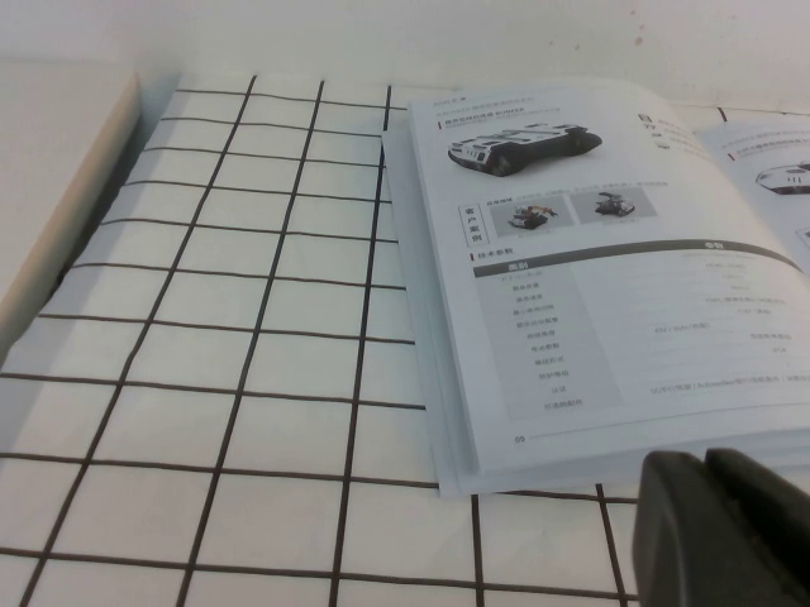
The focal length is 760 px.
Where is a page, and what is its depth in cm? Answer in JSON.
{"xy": [616, 312], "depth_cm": 35.1}
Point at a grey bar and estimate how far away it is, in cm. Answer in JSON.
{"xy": [656, 245], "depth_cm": 38.6}
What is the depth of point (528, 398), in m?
0.32
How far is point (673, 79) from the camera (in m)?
0.57
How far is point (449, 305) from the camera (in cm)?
37.1
